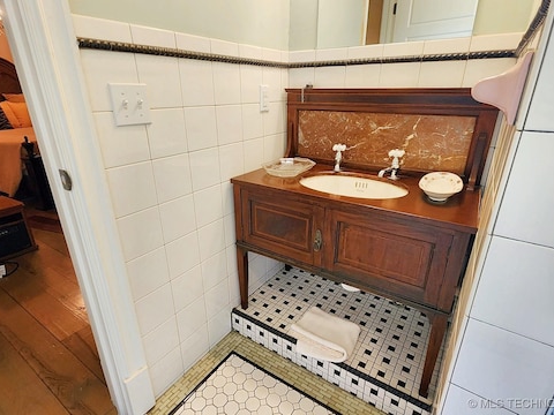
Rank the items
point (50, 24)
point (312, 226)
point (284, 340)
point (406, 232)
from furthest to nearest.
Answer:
point (284, 340), point (312, 226), point (406, 232), point (50, 24)

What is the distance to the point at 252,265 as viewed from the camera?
167 cm

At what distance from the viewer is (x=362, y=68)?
55.2 inches

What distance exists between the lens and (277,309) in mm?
1595

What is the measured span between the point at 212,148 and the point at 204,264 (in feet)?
1.70

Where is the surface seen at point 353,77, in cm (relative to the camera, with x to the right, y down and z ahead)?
(37, -63, 144)

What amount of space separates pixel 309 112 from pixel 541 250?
1.19 metres

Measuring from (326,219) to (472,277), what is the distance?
51cm

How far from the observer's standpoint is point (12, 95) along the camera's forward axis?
410 centimetres

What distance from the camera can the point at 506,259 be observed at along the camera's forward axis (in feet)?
2.10

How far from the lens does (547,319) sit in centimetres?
62

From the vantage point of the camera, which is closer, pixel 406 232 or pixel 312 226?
pixel 406 232

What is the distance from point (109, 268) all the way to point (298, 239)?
694 millimetres

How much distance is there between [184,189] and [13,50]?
601mm

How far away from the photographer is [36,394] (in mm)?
1254

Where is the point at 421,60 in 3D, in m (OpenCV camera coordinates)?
(0.61, -0.62, 1.26)

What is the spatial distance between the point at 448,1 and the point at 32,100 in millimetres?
1496

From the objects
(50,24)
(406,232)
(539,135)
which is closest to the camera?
(539,135)

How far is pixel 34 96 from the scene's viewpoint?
763mm

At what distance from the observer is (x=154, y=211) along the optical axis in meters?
1.05

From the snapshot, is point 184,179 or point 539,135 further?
point 184,179

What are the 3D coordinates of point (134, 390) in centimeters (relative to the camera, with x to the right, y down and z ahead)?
(-54, 69, 113)

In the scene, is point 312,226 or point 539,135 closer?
point 539,135
